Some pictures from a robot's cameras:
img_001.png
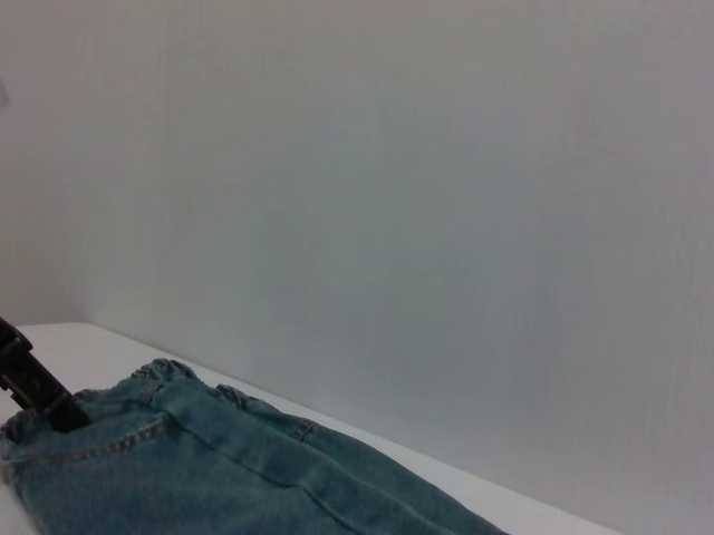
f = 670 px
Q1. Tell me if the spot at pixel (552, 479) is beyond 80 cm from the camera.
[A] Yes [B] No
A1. B

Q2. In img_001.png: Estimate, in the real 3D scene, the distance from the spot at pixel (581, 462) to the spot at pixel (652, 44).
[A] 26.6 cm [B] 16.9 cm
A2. A

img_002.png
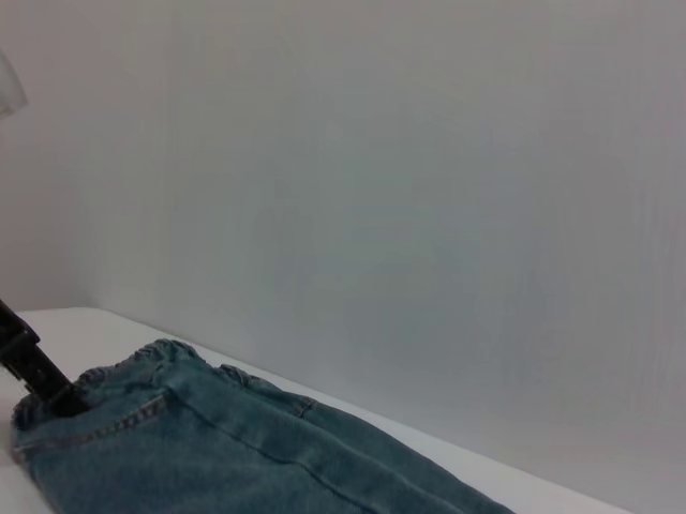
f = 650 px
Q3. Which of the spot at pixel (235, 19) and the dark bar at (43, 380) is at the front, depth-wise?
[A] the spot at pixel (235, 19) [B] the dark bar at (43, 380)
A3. B

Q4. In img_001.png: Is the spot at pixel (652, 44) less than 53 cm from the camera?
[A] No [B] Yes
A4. B

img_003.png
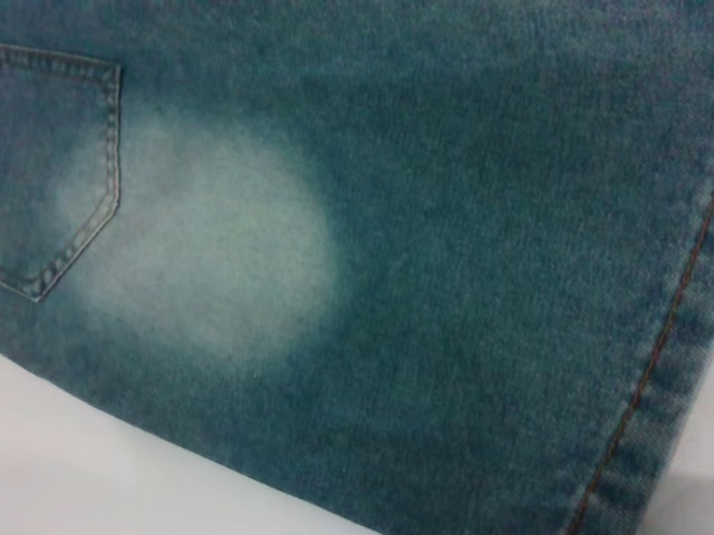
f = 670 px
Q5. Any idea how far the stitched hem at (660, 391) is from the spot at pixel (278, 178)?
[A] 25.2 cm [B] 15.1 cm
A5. B

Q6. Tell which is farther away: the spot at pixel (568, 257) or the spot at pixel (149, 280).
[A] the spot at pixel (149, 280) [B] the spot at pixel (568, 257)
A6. A

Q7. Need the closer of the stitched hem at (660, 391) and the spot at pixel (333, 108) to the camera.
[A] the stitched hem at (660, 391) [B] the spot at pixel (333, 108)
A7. A

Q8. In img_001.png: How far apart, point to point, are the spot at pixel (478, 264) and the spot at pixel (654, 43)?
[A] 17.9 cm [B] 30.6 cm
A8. A

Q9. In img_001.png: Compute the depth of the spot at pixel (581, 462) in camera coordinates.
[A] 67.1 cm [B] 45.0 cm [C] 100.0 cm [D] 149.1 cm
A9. B

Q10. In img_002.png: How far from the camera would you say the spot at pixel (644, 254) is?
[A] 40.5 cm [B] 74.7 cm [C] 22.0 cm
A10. A

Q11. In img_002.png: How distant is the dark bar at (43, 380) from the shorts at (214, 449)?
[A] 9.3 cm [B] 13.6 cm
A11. B

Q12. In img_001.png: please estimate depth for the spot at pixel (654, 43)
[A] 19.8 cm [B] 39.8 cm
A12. B

